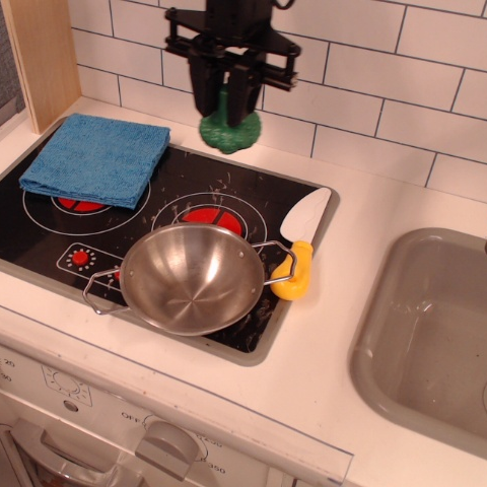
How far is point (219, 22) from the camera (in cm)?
40.3
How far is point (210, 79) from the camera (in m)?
0.446
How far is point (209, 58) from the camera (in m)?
0.432
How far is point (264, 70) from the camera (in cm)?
41.4
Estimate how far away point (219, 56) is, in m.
0.428
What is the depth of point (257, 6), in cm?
40.5
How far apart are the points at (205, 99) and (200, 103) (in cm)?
0.5
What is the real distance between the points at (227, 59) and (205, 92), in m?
0.032
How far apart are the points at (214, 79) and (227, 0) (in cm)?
7.1
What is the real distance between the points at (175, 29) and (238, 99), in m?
0.069
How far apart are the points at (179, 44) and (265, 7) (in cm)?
6.6
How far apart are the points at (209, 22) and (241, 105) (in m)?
0.059
